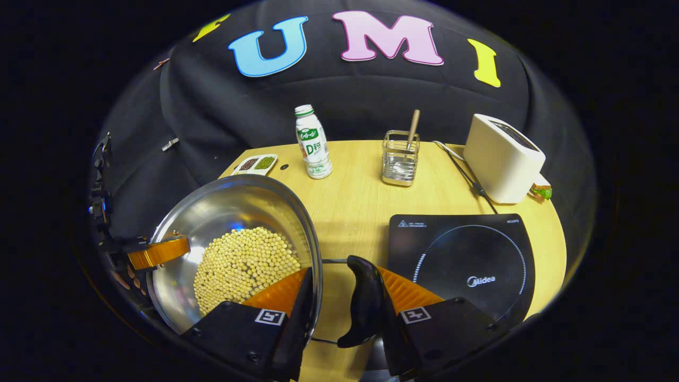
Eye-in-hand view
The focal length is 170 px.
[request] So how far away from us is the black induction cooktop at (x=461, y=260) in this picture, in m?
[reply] 0.176 m
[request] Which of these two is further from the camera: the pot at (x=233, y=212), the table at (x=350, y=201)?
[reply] the table
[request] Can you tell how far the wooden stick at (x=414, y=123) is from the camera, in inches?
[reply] 13.7 in
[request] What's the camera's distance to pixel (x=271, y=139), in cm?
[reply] 65.4 cm
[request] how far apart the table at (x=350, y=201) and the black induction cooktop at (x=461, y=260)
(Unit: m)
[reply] 0.253 m
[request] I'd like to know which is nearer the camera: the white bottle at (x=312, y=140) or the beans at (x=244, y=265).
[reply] the beans
